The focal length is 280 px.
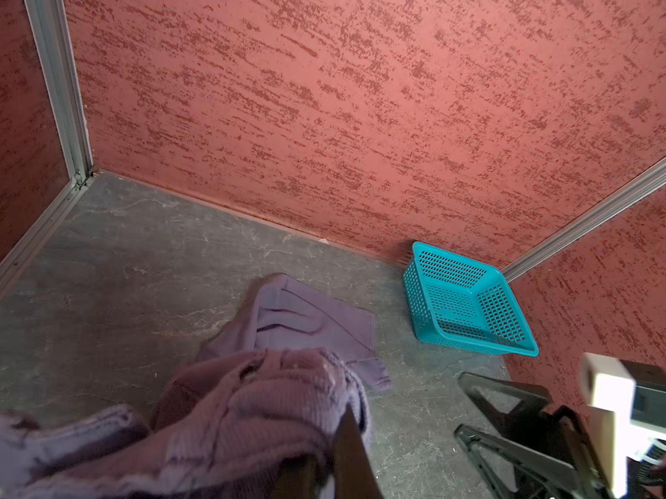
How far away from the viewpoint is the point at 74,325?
423 millimetres

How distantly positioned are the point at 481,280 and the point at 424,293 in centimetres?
33.6

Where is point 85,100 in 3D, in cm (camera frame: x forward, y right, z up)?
(51.1, -46.9, 26.5)

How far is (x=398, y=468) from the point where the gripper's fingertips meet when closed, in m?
0.558

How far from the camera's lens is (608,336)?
695 millimetres

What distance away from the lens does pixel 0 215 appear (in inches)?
16.96

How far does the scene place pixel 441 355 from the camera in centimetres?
73.5

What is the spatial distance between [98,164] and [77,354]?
408 mm

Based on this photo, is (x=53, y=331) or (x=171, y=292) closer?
(x=53, y=331)

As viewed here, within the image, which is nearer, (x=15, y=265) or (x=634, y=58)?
(x=15, y=265)

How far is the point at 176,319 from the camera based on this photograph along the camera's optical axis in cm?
49.5

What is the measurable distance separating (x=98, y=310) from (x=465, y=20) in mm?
730

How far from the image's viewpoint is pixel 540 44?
46.8 cm

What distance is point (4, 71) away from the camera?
37.6 centimetres

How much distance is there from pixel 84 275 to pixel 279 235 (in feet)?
1.286

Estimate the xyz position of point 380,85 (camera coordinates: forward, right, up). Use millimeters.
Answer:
(506, 84, 276)

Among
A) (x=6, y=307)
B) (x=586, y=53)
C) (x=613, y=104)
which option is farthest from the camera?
(x=613, y=104)

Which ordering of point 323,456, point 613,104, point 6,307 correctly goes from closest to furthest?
point 323,456, point 6,307, point 613,104

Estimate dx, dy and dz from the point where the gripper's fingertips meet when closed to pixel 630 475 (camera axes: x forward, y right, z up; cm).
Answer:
(14.2, 24.5, -12.2)

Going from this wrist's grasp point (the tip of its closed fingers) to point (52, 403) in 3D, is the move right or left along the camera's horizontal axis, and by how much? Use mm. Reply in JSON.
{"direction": "left", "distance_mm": 376}

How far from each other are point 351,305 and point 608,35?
646 millimetres

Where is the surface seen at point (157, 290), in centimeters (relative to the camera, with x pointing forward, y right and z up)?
(50.8, -32.6, -7.1)

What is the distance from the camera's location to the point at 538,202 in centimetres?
73.4

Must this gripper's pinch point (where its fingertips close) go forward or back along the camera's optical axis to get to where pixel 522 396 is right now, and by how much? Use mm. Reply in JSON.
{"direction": "forward", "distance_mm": 199}

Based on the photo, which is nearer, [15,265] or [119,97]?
[15,265]

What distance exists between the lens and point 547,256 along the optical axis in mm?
858

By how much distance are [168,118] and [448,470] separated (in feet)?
2.815
